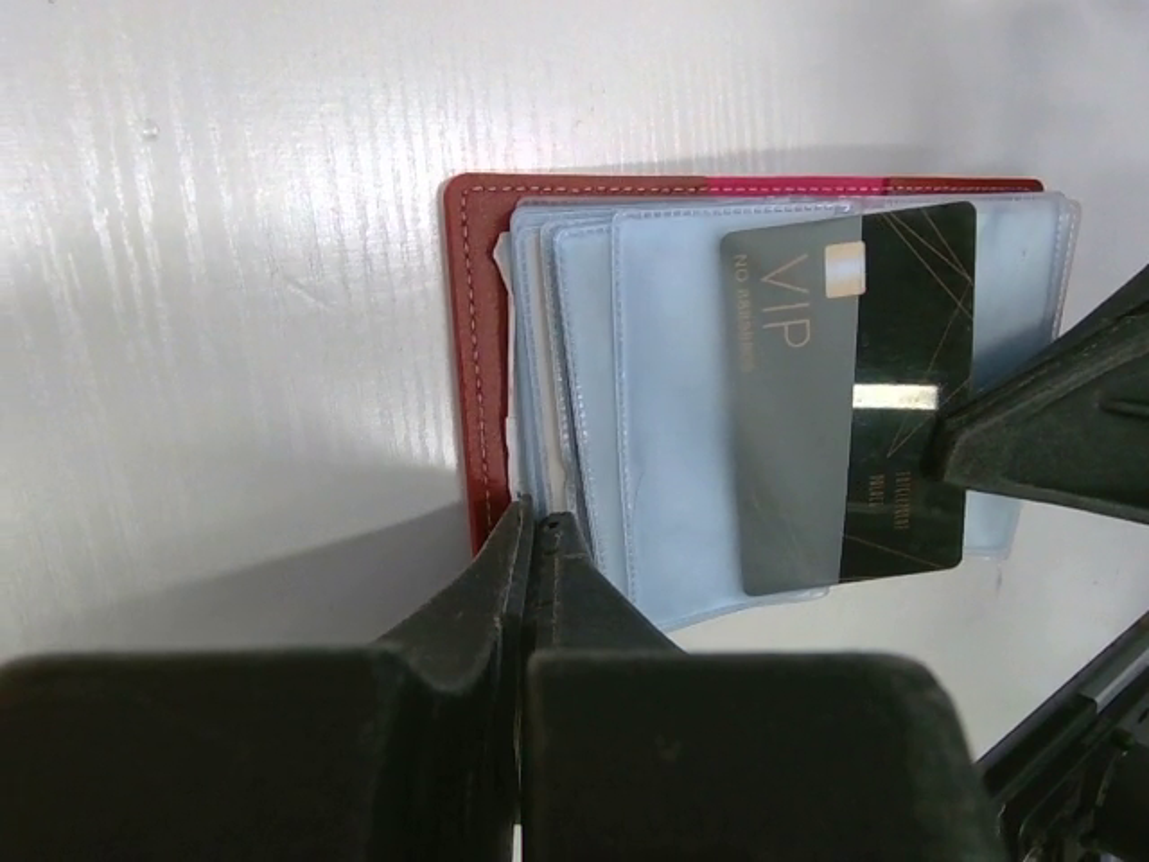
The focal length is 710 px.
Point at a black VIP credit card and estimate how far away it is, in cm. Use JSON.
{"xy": [851, 309], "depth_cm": 14.8}
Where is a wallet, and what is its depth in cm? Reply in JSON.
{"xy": [600, 390], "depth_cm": 14.5}
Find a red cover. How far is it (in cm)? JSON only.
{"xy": [480, 202], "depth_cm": 13.8}
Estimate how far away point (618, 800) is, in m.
0.029
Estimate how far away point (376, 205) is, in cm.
12.8
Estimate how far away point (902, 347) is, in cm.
15.2
